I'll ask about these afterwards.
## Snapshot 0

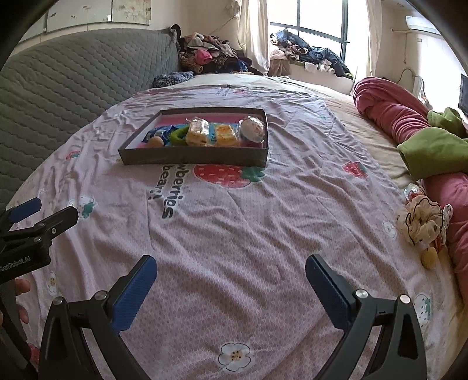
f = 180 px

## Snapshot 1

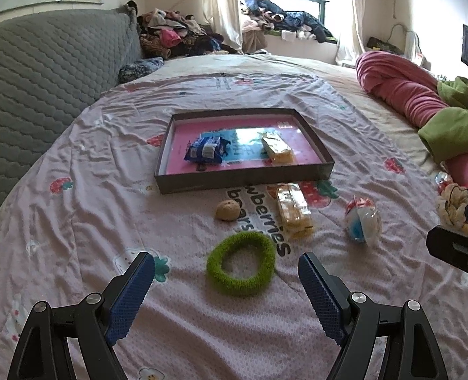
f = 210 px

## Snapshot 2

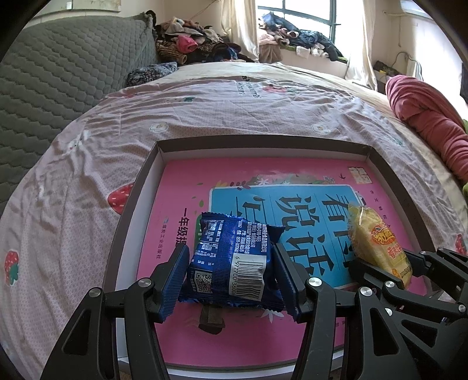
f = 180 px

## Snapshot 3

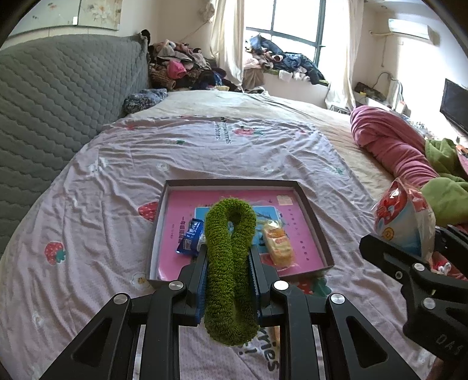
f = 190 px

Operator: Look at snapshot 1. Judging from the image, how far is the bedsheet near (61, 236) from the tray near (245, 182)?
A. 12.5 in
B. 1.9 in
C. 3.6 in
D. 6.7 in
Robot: A.
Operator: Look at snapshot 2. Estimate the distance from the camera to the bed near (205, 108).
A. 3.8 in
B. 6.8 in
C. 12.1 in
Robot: C.
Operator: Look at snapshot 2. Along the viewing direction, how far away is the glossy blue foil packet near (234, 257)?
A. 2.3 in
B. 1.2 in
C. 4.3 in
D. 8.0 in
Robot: C.
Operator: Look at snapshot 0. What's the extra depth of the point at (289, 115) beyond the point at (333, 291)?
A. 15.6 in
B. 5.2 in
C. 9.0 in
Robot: A.
